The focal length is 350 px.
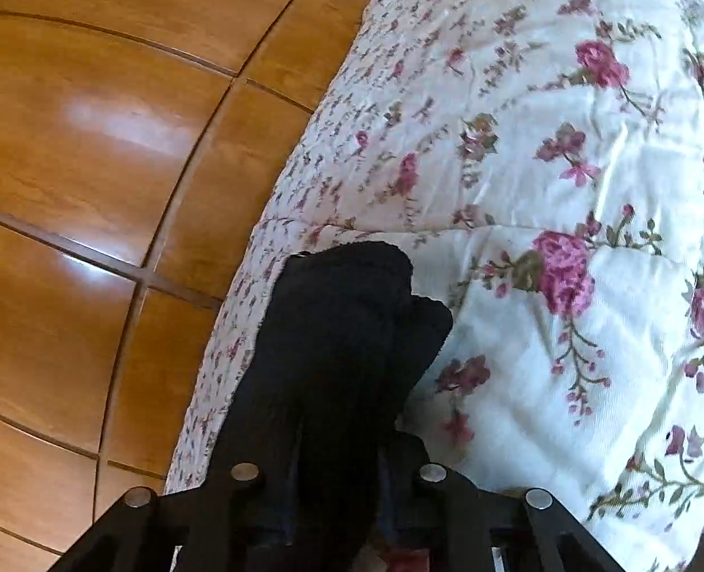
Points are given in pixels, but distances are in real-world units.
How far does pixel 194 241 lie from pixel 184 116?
21.9cm

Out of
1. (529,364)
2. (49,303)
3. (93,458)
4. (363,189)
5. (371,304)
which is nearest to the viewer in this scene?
(529,364)

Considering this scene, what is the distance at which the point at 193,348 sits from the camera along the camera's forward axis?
1.857ft

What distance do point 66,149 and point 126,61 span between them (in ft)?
0.60

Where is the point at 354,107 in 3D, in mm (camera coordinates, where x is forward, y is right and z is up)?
(352, 4, 196)

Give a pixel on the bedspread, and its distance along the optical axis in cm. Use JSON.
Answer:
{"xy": [567, 139], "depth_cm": 9.6}

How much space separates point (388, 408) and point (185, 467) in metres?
0.46

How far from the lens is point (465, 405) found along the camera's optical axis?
94mm

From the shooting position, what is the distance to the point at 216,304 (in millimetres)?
575

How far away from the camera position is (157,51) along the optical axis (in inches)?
17.69

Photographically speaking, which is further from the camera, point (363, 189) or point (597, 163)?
point (363, 189)

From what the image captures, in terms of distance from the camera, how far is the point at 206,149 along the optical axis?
52.5cm

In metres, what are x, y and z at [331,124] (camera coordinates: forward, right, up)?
(0.402, -0.024, 0.199)

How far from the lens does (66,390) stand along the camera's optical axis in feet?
1.52

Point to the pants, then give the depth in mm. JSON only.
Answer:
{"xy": [338, 324], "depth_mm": 104}

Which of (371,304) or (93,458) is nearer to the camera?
(371,304)

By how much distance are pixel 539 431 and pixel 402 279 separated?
0.202 ft

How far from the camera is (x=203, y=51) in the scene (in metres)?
0.48

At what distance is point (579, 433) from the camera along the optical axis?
0.07m
